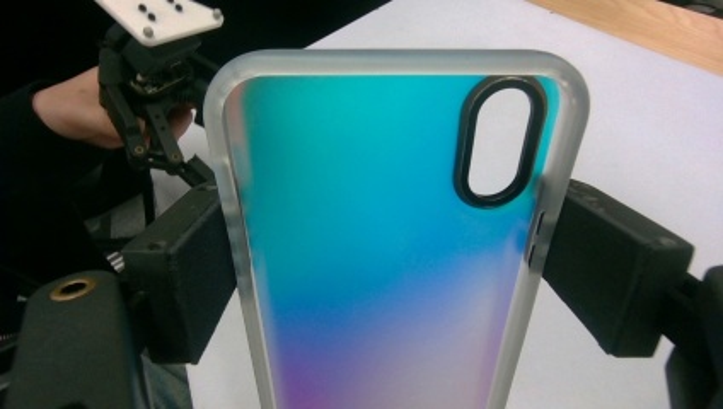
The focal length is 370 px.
the surface at 67,183 vs the surface at 46,106, which is further away
=> The surface at 67,183
the surface at 561,53 vs the surface at 145,17, which is further away
=> The surface at 561,53
the surface at 584,363 vs the surface at 614,190, which is further away
=> The surface at 614,190
how far away is the surface at 149,89 from the camera in this shot
No need to be exact.
=> 0.26 m
Checking: how far is the surface at 584,363 from the surface at 614,190? No need to be exact.
=> 0.13 m
